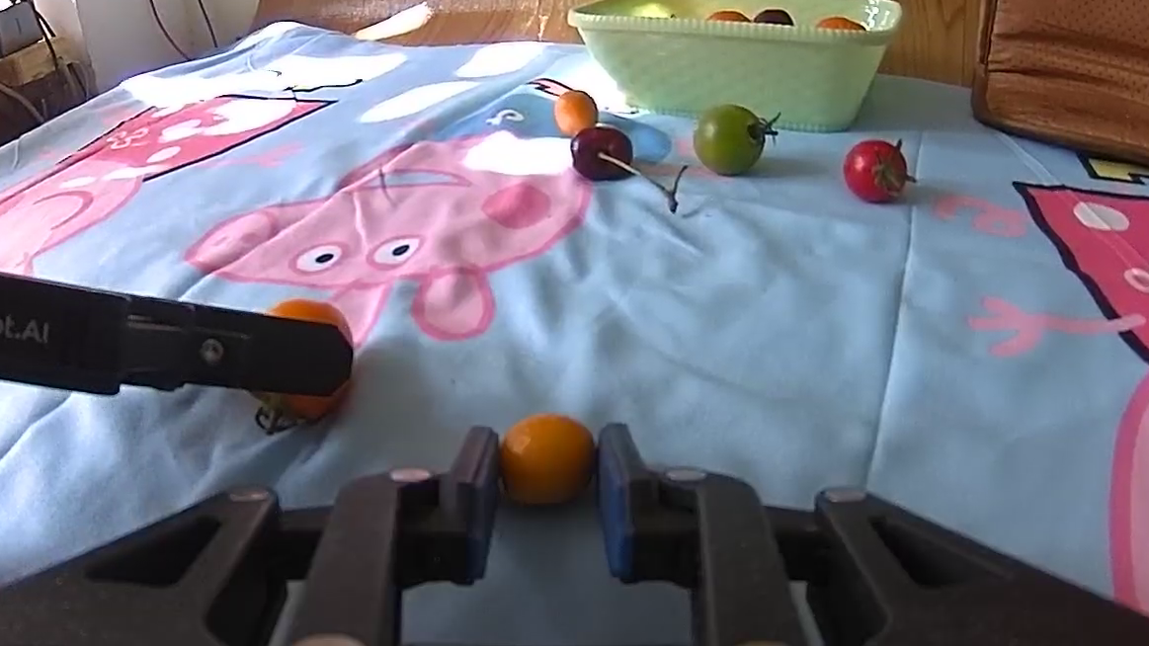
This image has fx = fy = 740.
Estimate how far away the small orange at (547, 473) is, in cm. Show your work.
Real size: about 1.9 cm
Edge pixels: (547, 413), (547, 506)
Size in the image = 506 - 413 = 93 px
Depth = focal length * real size / size in the image = 740 * 1.9 / 93 = 15.1 cm
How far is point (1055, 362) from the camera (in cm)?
17.1
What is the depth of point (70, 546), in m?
0.157
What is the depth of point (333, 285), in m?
0.256
